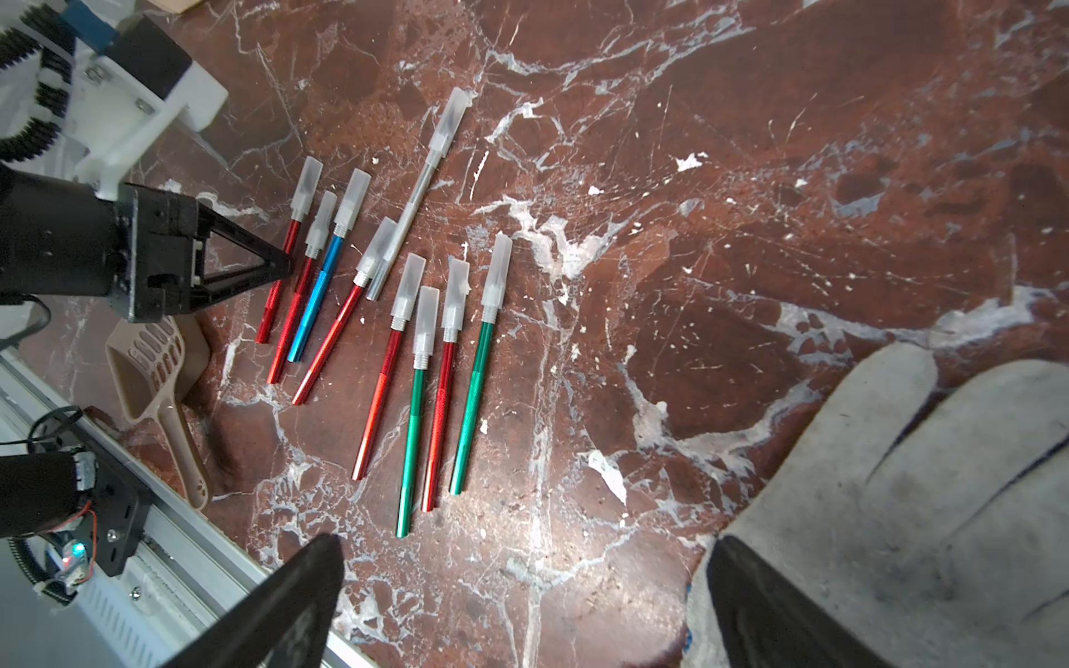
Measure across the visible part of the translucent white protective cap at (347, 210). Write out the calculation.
Actual span ~ 4.7 cm
Edge pixels: (338, 235), (363, 171)
Span in pixels = sqrt((363 - 338)**2 + (235 - 171)**2) = 69 px
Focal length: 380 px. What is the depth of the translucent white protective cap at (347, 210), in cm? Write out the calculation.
Depth = focal length * actual span / span in pixels = 380 * 4.7 / 69 = 25.9 cm
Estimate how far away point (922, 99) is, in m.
0.17
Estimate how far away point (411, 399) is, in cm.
23.3
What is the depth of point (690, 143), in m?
0.20
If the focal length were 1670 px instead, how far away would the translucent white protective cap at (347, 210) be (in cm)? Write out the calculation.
Depth = focal length * actual span / span in pixels = 1670 * 4.7 / 69 = 113.8 cm
